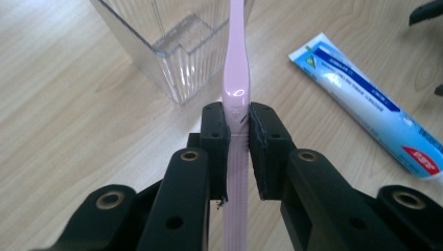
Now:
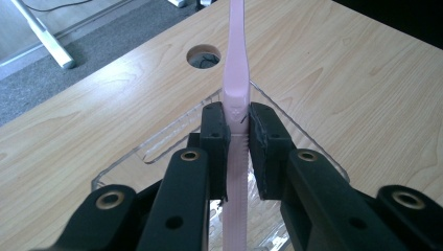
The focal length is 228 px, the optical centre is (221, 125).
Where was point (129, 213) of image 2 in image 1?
on the gripper
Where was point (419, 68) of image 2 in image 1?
out of view
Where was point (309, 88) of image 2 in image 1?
out of view
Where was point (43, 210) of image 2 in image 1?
[27, 63]
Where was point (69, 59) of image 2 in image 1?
out of view
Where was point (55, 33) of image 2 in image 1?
out of view
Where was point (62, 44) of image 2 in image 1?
out of view
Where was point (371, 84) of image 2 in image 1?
out of view
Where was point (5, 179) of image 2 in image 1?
out of view
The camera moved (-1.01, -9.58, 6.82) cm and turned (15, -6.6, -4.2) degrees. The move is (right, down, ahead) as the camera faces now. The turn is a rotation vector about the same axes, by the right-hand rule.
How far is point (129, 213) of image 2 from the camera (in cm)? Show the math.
Same point in image 1: it moves with the camera, so can't triangulate
Depth by eye ≈ 5.7 cm
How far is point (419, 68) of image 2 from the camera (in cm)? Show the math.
Same point in image 1: out of view, so can't triangulate
Depth by eye ≈ 30.4 cm
